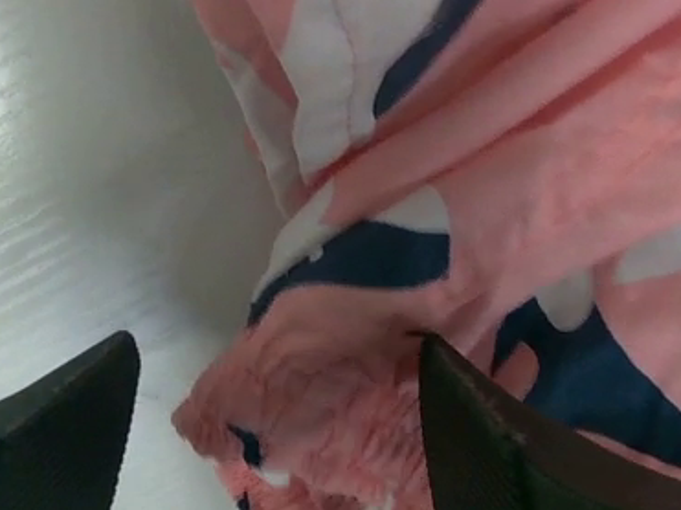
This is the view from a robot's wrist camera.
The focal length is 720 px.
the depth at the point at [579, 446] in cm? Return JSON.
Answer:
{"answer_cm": 9.1}
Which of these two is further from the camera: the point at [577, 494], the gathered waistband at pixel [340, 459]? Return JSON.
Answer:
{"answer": "gathered waistband at pixel [340, 459]"}
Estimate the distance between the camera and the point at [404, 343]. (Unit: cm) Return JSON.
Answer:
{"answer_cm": 14.1}
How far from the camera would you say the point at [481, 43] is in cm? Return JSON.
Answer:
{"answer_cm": 12.9}
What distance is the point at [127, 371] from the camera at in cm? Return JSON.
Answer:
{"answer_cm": 13.7}
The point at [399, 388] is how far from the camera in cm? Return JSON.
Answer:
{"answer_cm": 14.7}
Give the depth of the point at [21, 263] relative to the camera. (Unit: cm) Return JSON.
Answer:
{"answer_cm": 16.2}
